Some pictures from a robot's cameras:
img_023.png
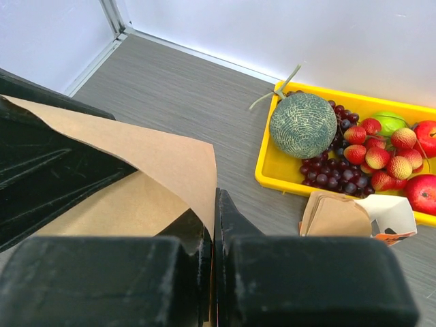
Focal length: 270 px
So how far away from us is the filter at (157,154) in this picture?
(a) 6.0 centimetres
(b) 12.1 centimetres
b
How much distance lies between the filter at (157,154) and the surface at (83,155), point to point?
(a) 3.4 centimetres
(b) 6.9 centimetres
a
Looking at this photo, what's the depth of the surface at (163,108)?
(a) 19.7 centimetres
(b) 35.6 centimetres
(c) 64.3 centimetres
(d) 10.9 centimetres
c
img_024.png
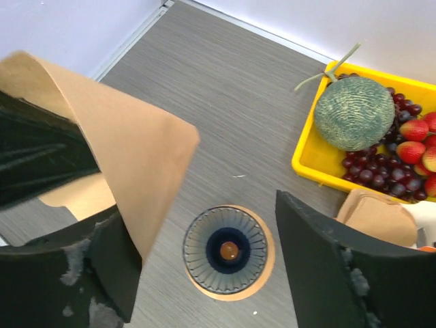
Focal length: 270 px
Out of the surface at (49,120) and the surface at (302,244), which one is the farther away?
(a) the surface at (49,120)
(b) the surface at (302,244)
a
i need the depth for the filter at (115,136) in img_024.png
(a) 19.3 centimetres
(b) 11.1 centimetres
b
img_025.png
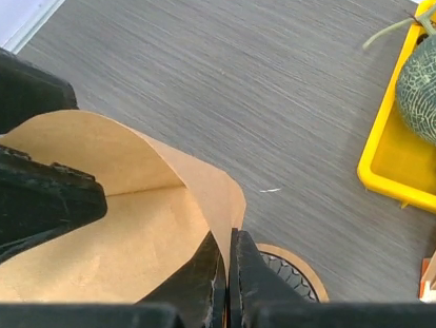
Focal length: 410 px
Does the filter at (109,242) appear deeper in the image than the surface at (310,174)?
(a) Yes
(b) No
b
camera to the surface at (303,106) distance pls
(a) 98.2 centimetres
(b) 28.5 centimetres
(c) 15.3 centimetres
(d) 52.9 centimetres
d
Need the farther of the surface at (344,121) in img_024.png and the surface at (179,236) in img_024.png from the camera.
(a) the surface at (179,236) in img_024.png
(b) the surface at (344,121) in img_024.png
a
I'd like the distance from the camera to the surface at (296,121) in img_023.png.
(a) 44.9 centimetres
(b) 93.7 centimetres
a
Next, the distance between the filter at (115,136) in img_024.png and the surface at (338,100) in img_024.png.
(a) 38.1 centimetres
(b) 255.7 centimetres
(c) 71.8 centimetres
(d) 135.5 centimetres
a
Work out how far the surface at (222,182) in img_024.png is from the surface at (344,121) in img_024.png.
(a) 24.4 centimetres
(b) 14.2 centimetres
a
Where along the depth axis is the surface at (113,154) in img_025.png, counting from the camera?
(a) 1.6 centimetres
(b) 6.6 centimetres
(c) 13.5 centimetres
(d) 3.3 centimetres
c
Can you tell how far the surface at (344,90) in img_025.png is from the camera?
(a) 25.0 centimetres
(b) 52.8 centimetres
b
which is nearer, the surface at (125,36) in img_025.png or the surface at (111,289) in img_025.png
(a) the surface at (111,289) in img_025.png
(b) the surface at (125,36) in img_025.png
a
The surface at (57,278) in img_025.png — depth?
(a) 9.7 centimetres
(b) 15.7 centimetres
b
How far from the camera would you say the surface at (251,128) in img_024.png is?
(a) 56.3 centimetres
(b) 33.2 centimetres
a
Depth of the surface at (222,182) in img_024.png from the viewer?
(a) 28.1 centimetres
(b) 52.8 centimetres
b
